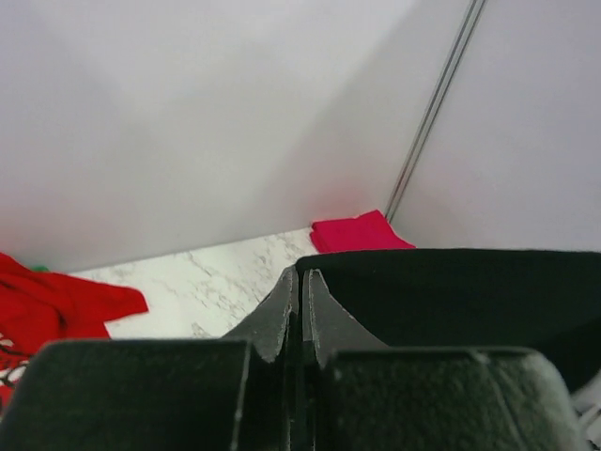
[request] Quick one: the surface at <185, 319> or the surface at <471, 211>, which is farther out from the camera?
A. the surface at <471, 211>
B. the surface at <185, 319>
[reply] A
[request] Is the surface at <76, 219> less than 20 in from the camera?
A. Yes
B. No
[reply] B
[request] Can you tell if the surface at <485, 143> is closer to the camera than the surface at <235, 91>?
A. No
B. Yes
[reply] A
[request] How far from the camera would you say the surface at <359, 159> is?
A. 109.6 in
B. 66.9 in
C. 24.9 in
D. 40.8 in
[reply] D
